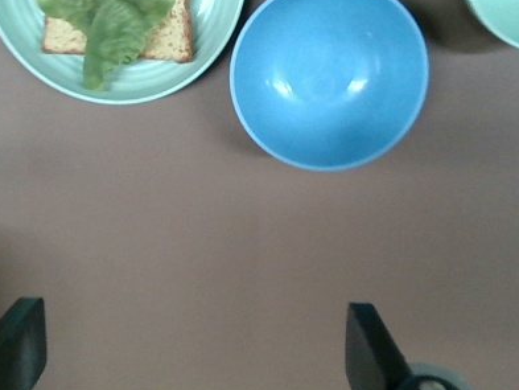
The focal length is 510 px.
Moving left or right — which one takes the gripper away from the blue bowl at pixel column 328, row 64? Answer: left
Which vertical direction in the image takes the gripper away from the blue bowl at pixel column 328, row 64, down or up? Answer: down
